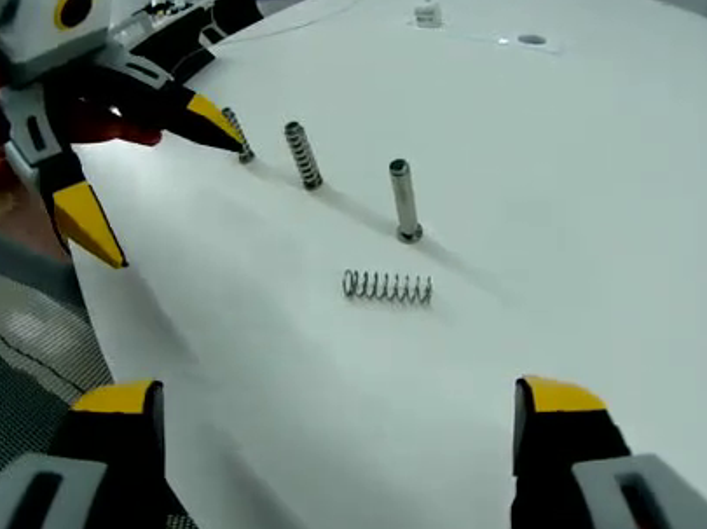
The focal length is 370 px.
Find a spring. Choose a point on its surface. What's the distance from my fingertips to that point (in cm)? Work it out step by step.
Where the fingertips would meet: at (351, 380), depth ≈ 12.5 cm
Spring: at (397, 287), depth ≈ 21.1 cm
Forward = object depth - fingertip depth = 21.1 - 12.5 = 8.6 cm
Right of the fingertips ≈ 2.9 cm
Down from the fingertips ≈ -1.8 cm
Straight-line distance = sqrt(forward^2 + right^2 + down^2) = sqrt(8.6^2 + 2.9^2 + (-1.8)^2) = 9.3 cm
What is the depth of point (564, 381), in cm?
14.6
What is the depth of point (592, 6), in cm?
51.4
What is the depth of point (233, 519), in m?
0.13
